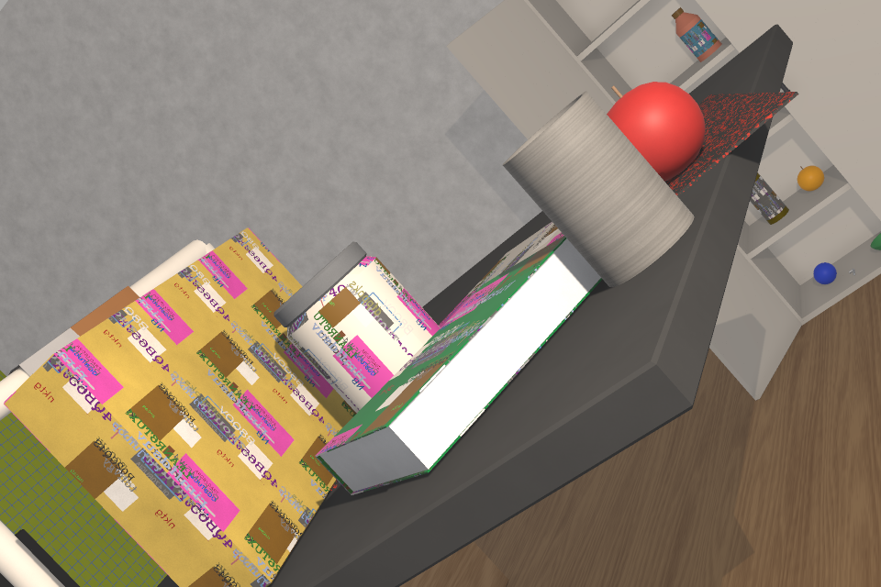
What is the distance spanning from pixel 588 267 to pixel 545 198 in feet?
0.223

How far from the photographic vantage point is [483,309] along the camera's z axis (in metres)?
0.678

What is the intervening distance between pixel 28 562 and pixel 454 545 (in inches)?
16.57

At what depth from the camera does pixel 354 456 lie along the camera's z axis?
0.654 metres

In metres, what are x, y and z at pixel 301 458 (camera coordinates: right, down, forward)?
(-0.099, 0.117, 0.767)

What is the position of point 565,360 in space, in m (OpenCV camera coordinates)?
(0.067, 0.036, 0.579)

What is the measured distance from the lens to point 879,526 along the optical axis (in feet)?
5.785

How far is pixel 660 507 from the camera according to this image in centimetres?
245.7

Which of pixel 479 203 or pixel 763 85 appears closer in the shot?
pixel 763 85

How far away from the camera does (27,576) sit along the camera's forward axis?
0.807m

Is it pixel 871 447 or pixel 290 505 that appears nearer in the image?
pixel 290 505

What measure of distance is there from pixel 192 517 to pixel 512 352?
21.8cm

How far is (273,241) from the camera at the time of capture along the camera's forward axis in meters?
4.286

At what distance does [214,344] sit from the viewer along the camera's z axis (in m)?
0.776

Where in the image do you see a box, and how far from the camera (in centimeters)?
(195, 419), 70.2 centimeters

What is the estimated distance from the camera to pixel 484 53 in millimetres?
2486

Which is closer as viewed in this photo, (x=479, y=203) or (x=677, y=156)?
(x=677, y=156)

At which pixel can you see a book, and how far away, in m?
[459,371], 0.617 m

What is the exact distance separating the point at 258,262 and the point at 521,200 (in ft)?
10.096
